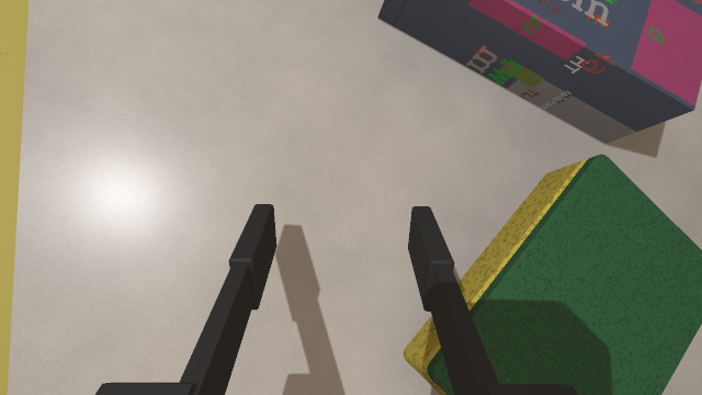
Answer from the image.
Estimate the camera's range to pixel [370, 147].
[A] 142 mm [B] 249 mm
A
what is distance between pixel [495, 37] and the sponge located at [580, 290]
[A] 60 mm [B] 90 mm [C] 40 mm
B
What's the camera's distance to the sponge located at [580, 290]?
[A] 116 mm [B] 181 mm [C] 75 mm
A
depth from camera for the box located at [573, 54]
[A] 78 mm [B] 210 mm [C] 128 mm
C
I want to know how far the box located at [573, 54] is from pixel [555, 274].
[A] 37 mm [B] 298 mm [C] 148 mm [D] 74 mm
D
Distance of pixel [6, 209] from the lens?
[A] 117 mm [B] 63 mm
A
